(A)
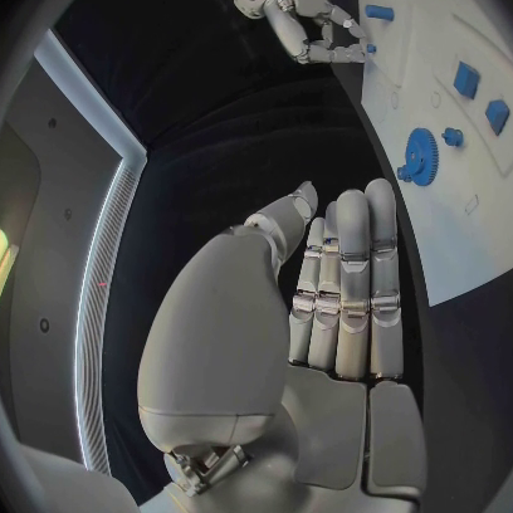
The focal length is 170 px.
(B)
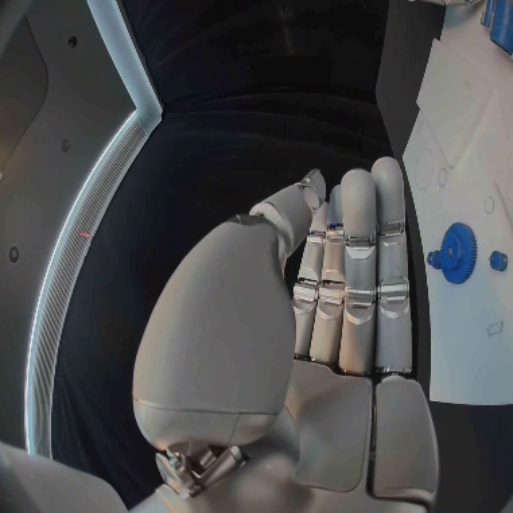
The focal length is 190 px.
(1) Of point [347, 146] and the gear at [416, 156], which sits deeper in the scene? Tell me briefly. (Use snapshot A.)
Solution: Point [347, 146], by depth.
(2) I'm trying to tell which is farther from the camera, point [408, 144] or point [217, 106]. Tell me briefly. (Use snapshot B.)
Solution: Looks like point [217, 106].
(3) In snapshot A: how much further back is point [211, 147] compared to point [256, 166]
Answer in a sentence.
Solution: Point [211, 147] is 0.226 meters farther back.
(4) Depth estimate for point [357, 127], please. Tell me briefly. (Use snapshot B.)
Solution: 0.795 meters from the camera.
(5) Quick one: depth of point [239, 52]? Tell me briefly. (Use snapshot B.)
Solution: Roughly 0.987 meters.
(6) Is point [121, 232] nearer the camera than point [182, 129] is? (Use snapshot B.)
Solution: yes
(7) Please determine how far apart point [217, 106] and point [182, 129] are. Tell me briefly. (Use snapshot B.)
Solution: Looks like 0.313 meters.
